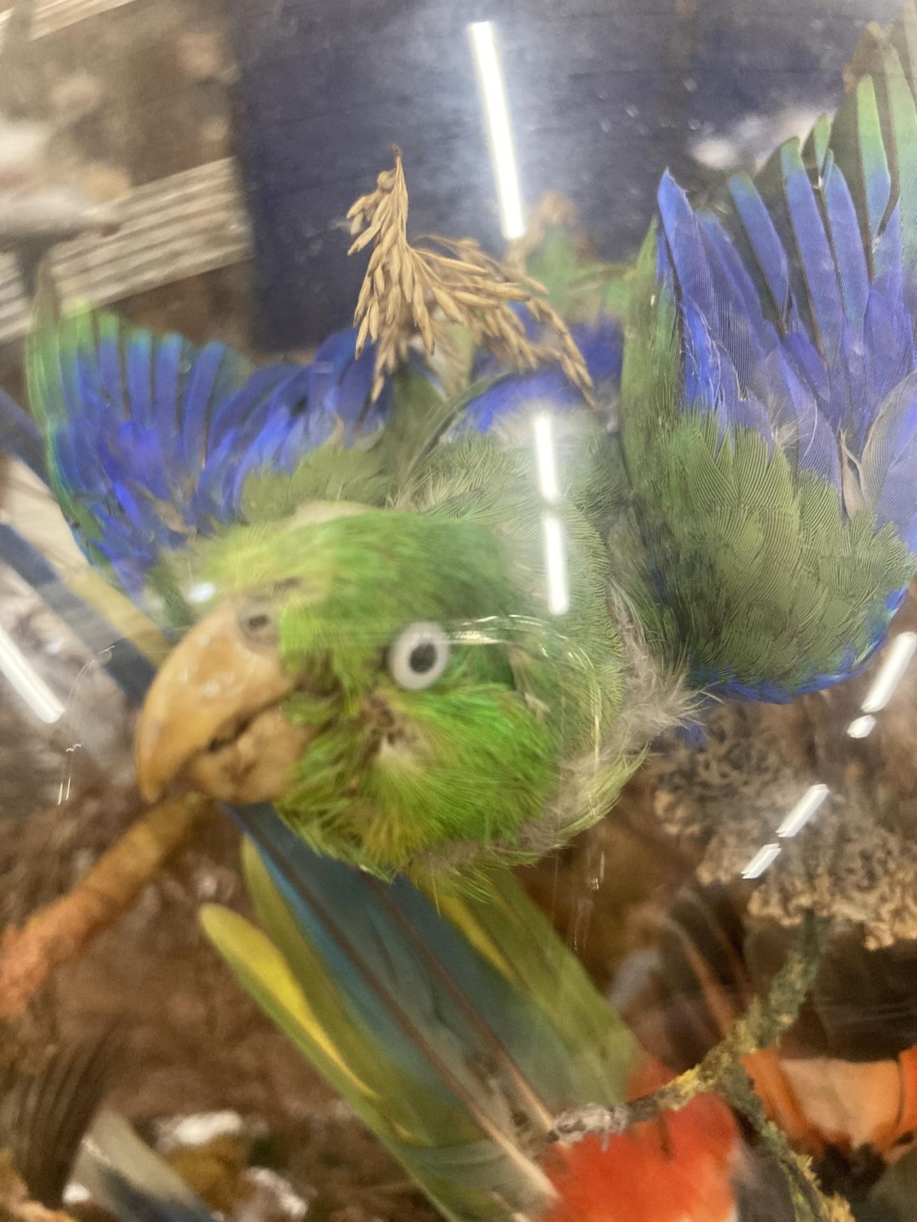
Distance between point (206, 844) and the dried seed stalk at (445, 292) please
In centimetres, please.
8.7 cm.
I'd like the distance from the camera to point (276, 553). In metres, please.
0.154 m.
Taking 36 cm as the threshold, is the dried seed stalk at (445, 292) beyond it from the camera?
No.
